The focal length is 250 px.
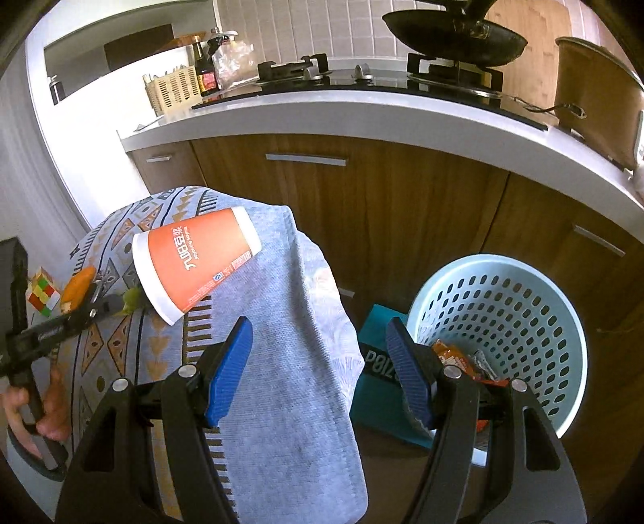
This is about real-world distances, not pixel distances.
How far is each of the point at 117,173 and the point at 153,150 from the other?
22.4 centimetres

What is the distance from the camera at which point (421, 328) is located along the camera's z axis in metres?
0.284

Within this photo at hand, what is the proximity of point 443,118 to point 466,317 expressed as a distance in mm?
315

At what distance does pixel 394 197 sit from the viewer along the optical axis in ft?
1.165

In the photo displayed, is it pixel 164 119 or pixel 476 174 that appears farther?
pixel 164 119

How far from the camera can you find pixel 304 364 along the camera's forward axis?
179mm

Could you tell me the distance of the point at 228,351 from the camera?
0.087 metres

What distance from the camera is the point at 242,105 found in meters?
0.340

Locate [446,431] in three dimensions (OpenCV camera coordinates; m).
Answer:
(0.033, 0.045, 0.049)

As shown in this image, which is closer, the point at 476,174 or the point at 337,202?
the point at 476,174

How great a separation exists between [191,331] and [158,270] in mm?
64

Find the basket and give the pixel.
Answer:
(564,306)

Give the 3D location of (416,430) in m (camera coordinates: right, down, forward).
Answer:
(0.179, 0.318, 0.363)

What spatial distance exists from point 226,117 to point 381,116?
10.48 inches

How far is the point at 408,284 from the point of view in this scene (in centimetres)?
48.0

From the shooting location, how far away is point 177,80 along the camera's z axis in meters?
0.569

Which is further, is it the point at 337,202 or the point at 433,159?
the point at 337,202

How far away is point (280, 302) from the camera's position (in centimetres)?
21.6
